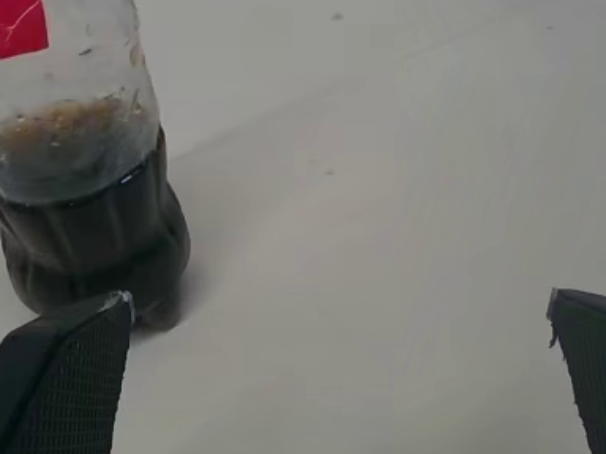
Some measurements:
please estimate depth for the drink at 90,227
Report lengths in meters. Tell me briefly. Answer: 0.178 meters or so.
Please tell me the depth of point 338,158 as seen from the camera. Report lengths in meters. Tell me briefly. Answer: Roughly 0.280 meters from the viewpoint.
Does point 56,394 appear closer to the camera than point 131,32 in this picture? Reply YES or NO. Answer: YES
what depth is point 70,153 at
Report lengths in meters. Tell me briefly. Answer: Estimated at 0.165 meters.
